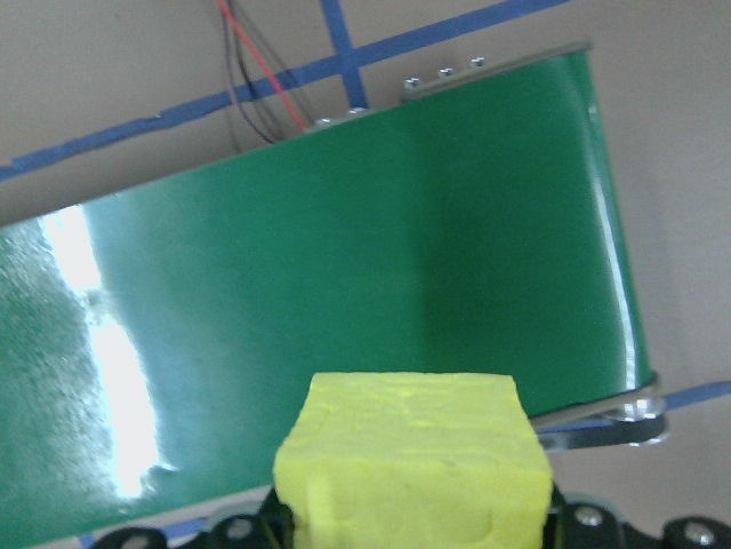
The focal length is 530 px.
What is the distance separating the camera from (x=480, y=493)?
116 millimetres

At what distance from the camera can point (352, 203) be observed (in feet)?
0.76

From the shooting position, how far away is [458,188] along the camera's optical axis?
0.23 meters

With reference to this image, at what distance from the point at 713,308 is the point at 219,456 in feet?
0.93

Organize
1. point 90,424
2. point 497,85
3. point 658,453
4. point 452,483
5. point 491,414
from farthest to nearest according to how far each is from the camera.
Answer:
point 658,453 → point 90,424 → point 497,85 → point 491,414 → point 452,483

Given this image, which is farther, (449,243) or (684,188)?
(684,188)

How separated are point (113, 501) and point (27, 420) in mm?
56

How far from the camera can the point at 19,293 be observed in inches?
9.40

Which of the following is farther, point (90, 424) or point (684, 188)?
point (684, 188)

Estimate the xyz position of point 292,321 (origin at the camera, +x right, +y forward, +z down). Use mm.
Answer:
(-35, 240, 22)

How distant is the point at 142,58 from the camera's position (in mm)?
285

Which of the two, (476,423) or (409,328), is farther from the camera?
(409,328)

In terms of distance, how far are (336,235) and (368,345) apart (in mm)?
52

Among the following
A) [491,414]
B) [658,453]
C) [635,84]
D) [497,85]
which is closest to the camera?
[491,414]

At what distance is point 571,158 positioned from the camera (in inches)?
8.88

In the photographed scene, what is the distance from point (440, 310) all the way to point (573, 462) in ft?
0.53

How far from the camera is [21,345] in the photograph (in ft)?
0.80

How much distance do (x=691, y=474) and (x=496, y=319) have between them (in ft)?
0.63

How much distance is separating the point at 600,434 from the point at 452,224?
0.13 metres

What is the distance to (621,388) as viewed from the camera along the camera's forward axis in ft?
0.79

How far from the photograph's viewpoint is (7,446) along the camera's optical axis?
9.85 inches

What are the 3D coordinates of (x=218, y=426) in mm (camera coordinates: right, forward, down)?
(-71, 247, 71)

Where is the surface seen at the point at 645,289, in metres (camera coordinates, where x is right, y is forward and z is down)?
(0.159, 0.304, 0.009)
